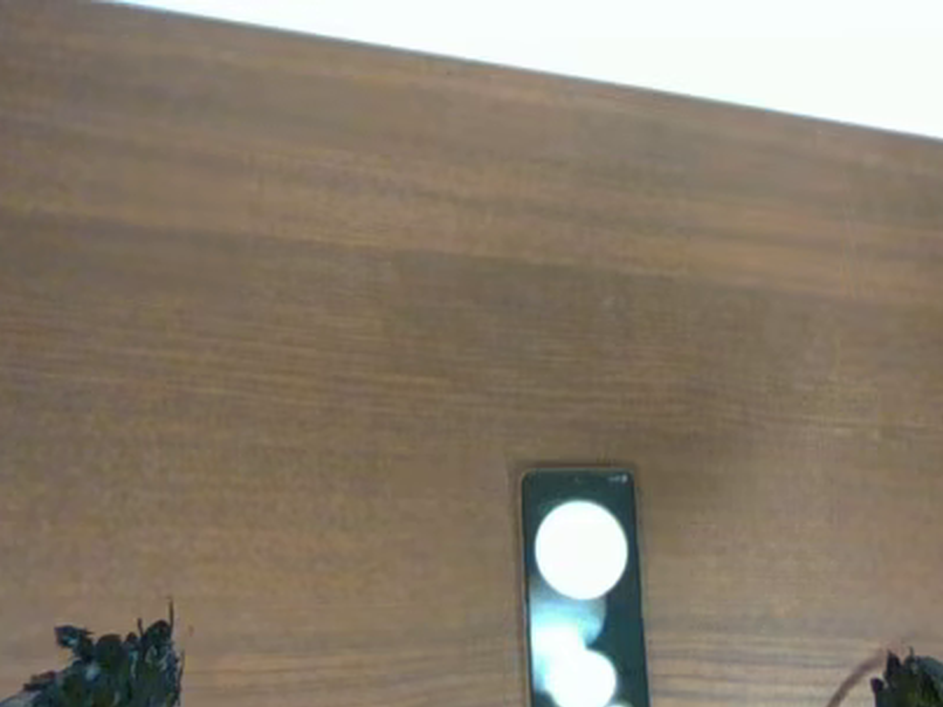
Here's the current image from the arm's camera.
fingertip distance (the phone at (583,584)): 357 millimetres
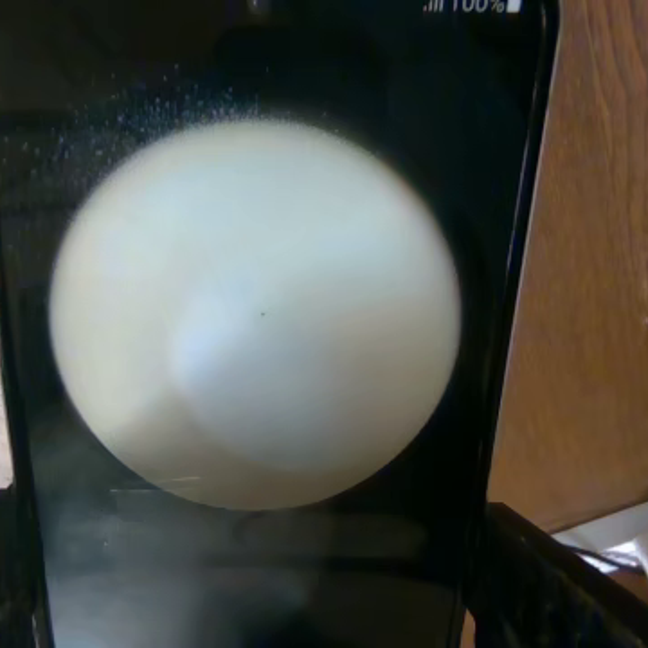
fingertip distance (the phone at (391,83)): 70 millimetres
